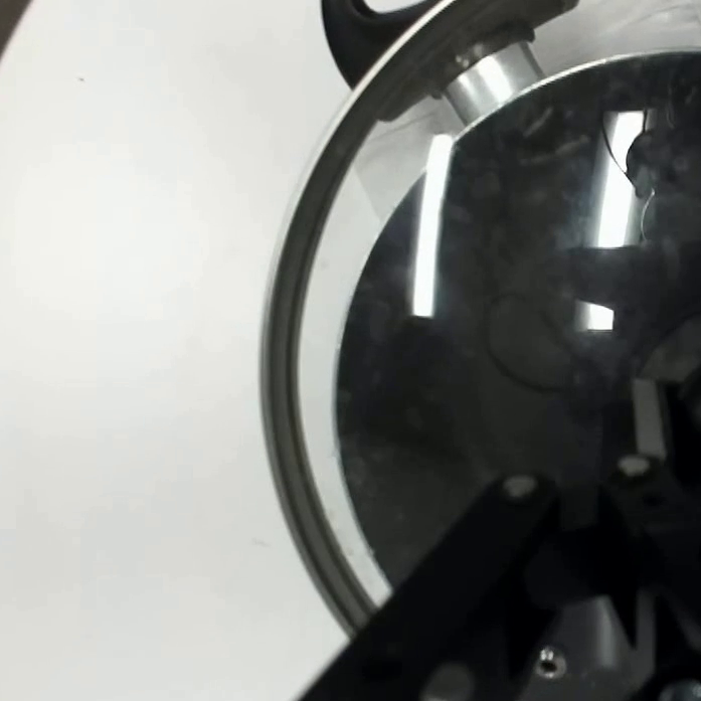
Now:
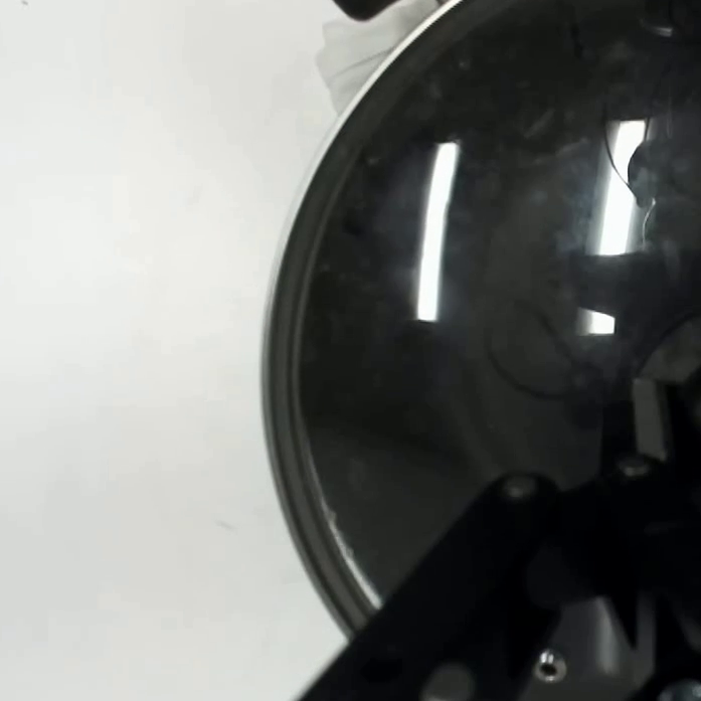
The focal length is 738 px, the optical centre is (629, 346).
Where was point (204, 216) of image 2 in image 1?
[241, 267]
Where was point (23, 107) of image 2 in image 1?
[79, 170]
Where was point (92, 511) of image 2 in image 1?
[138, 529]
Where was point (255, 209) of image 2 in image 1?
hidden
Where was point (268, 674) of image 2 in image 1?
[297, 675]
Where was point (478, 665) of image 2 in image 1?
on the gripper
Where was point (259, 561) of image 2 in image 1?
[290, 574]
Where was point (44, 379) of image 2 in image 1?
[96, 412]
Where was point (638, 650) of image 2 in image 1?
on the gripper
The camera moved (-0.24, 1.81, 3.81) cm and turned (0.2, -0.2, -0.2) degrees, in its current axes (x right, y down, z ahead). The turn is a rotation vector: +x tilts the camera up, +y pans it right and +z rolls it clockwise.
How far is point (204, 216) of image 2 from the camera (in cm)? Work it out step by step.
Same point in image 1: (241, 267)
Lens distortion: small
With the camera's turn undone = (241, 267) rotated by (-0.2, 0.2, 0.2) degrees = (245, 268)
Disparity in y = 268 - 216 = 52 px
Pixels from centre = 268 - 346 = -78 px
Depth = (focal length * move down - pixels from centre * move ahead) / disparity = (738 * 1.81 - (-78) * 3.81) / 52 = (1335.78 - (-297.18)) / 52 = 1632.96 / 52 = 31.4 cm
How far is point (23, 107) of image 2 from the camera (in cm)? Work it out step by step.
Same point in image 1: (79, 170)
Lens distortion: small
With the camera's turn undone = (79, 170) rotated by (-0.2, 0.2, 0.2) degrees = (84, 171)
Disparity in y = 171 - 107 = 64 px
Pixels from centre = 171 - 346 = -175 px
Depth = (focal length * move down - pixels from centre * move ahead) / disparity = (738 * 1.81 - (-175) * 3.81) / 64 = (1335.78 - (-666.75)) / 64 = 2002.53 / 64 = 31.3 cm
